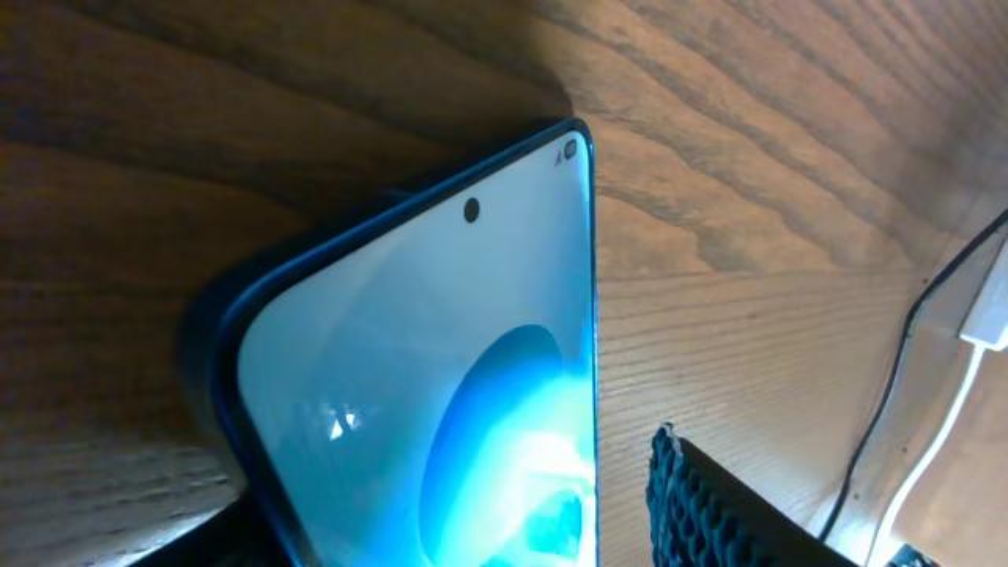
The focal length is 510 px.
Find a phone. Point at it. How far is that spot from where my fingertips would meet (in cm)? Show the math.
Where the fingertips would meet: pixel (502, 465), depth ~ 9.5 cm
Phone: pixel (386, 347), depth ~ 7.0 cm
Forward = object depth - fingertip depth = 7.0 - 9.5 = -2.5 cm
Right of the fingertips ~ -1.6 cm
Down from the fingertips ~ -2.5 cm
Total distance = sqrt(forward**2 + right**2 + down**2) = sqrt((-2.5)**2 + (-1.6)**2 + (-2.5)**2) = 3.9 cm
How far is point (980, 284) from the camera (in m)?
0.360
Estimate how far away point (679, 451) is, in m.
0.089
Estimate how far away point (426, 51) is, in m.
0.078
